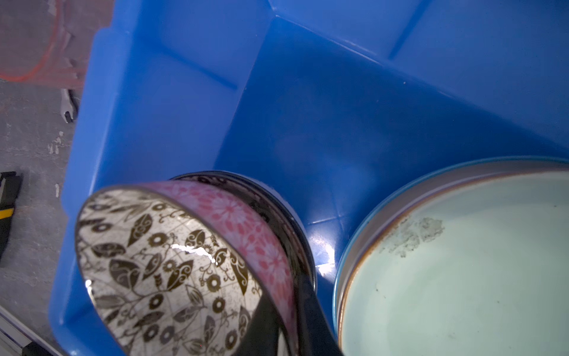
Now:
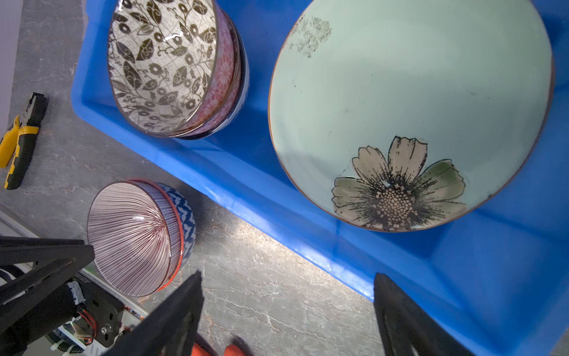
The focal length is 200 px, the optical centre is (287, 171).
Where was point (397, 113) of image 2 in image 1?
out of view
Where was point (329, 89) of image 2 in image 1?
[427, 303]
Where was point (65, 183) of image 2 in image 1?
[53, 279]
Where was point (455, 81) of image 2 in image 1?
out of view
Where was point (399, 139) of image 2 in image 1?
out of view
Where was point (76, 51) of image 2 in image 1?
[54, 125]
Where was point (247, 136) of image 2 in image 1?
hidden
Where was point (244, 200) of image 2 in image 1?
out of view
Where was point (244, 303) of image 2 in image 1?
out of view
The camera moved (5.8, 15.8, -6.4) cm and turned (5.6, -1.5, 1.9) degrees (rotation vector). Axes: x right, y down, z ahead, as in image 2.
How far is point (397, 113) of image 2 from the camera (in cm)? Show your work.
Same point in image 1: out of view, so can't triangulate
Depth: about 16.8 cm
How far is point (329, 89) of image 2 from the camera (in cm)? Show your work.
Same point in image 1: (427, 303)
Lens distortion: small, but non-square pixels can throw off triangulation
Depth: about 18.1 cm
